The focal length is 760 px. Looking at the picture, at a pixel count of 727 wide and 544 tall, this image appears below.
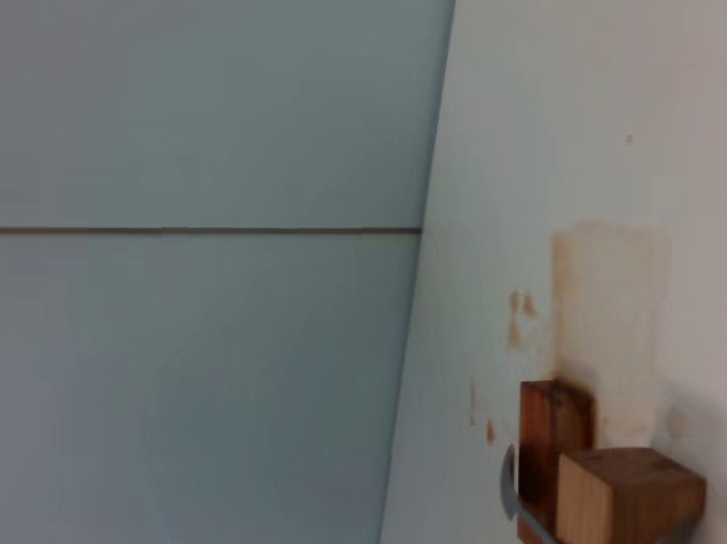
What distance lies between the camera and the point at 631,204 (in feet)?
0.815

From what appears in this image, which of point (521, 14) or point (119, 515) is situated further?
point (119, 515)

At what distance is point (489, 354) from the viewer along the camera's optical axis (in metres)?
0.375

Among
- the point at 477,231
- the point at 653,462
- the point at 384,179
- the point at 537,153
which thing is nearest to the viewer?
the point at 653,462

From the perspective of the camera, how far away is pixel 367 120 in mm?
456

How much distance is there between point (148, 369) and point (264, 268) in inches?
3.85

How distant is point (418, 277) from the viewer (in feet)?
1.655

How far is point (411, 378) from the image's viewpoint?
20.41 inches

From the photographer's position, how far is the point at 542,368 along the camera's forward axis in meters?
0.313

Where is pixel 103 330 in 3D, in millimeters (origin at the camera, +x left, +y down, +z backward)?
(158, 36, -464)

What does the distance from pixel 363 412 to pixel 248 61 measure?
0.833 feet

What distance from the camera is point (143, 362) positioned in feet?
1.570

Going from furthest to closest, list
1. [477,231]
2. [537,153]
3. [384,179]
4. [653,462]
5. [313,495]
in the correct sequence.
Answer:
[313,495] > [384,179] > [477,231] > [537,153] > [653,462]

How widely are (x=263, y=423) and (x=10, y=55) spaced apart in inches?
10.76

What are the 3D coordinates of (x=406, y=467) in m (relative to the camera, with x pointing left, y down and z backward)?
(-0.030, 0.137, -0.532)

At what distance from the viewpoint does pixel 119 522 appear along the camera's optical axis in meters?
0.526

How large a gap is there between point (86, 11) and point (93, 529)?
0.340 m

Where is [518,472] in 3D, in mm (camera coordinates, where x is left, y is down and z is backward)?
(-61, 78, -296)

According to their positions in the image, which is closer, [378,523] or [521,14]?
[521,14]

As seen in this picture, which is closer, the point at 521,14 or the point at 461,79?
the point at 521,14

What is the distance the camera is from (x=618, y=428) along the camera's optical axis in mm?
254

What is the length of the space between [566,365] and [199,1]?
0.881 feet

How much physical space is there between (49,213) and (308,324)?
0.171 meters
